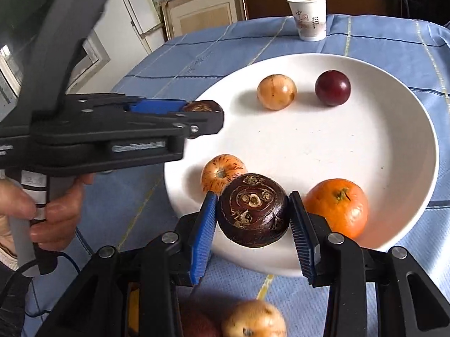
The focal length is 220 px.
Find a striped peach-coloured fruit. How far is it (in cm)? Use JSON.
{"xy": [222, 171], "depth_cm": 17.0}
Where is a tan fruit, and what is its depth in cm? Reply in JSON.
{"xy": [254, 329], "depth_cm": 9.5}
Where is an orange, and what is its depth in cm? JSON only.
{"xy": [338, 207], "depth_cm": 11.9}
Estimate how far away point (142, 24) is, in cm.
123.1
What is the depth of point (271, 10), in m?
1.096
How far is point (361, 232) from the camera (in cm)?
12.1
